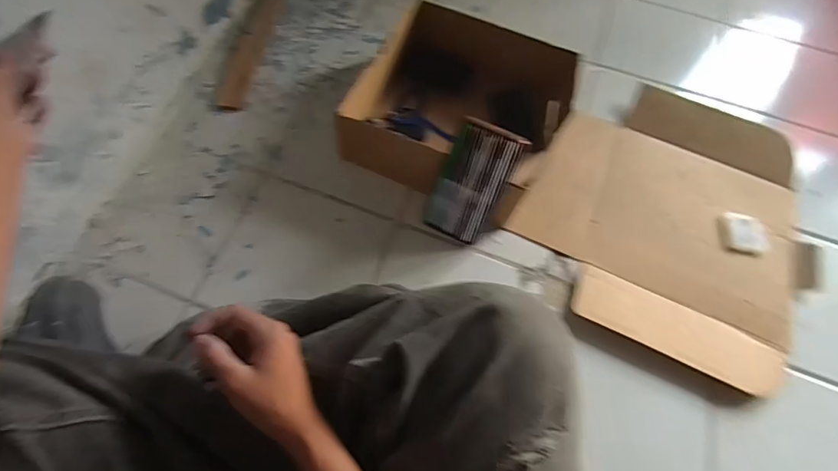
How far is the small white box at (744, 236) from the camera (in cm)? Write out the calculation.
Opposite edges: (721, 234), (766, 234)
Real span ≈ 6.1 cm
Span in pixels = 766 - 721 = 45 px
Focal length ≈ 450 px
Depth = focal length * real span / span in pixels = 450 * 6.1 / 45 = 61.0 cm
